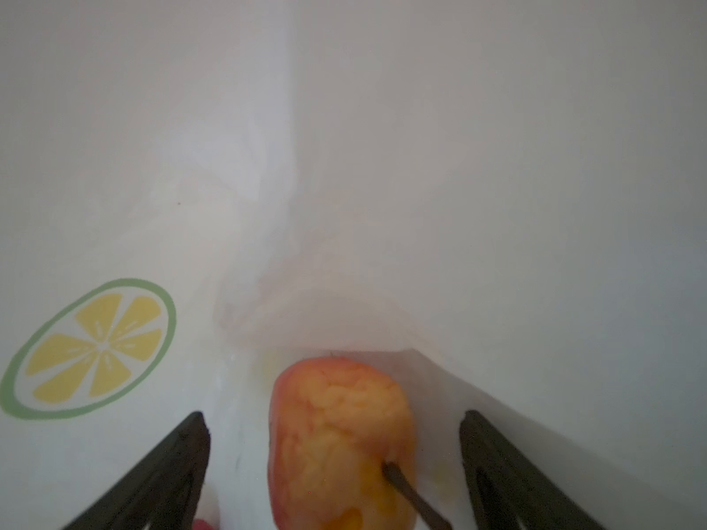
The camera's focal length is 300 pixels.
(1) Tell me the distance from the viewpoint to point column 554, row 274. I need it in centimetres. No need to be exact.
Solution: The camera is 10 centimetres from point column 554, row 274.
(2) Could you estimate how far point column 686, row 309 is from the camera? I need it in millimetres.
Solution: 82 millimetres.
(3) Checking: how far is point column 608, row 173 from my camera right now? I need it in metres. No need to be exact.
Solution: Looks like 0.10 metres.
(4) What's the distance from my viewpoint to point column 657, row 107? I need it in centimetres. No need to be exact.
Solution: About 9 centimetres.
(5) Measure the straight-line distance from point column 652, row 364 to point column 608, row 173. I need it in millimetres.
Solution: Somewhere around 53 millimetres.
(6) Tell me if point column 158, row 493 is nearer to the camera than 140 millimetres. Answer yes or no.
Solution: yes
